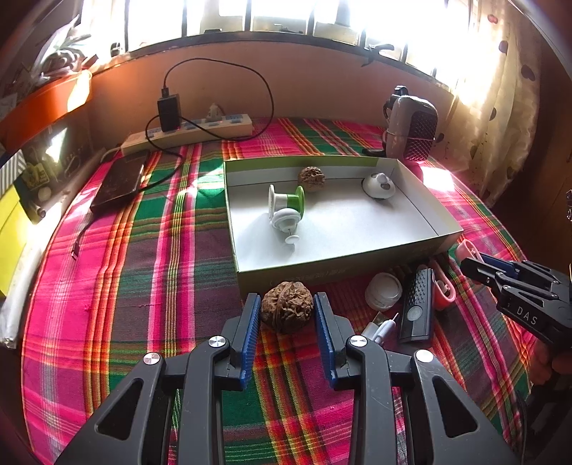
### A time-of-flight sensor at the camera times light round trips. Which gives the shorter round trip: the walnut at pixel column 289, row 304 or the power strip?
the walnut

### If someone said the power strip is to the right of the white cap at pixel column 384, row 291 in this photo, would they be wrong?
yes

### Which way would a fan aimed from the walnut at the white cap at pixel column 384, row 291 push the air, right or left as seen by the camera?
right

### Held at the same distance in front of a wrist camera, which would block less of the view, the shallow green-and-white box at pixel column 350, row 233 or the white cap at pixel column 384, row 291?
the white cap

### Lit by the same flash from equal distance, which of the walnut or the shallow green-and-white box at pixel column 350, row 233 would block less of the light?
the walnut

